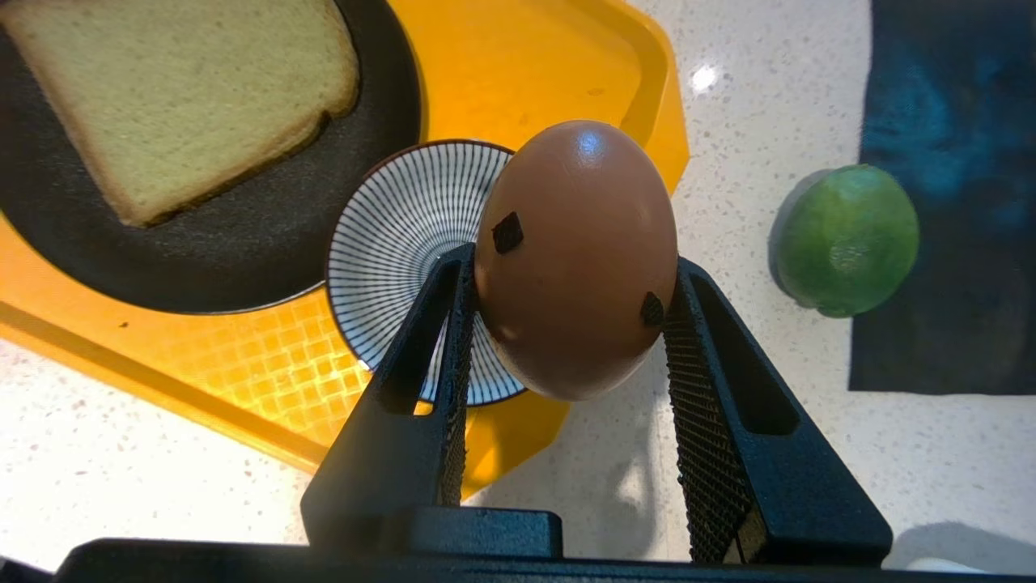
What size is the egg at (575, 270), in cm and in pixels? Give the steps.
Physical size ~ 5.5 cm
Edge pixels: (565, 399), (587, 121)
Size in the image = sqrt((587 - 565)**2 + (399 - 121)**2) = 279 px
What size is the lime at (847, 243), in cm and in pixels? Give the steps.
Physical size ~ 7.8 cm
Edge pixels: (800, 303), (896, 182)
Size in the image = sqrt((896 - 800)**2 + (303 - 182)**2) = 154 px
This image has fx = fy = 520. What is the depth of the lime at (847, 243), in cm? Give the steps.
Distance from the camera = focal length * physical size / size in the image = 520 * 7.8 / 154 = 26.3 cm
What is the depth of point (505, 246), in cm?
9.2
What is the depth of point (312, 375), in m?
0.272
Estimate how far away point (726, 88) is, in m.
0.311
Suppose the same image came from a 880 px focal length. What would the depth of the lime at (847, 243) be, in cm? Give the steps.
Distance from the camera = focal length * physical size / size in the image = 880 * 7.8 / 154 = 44.6 cm
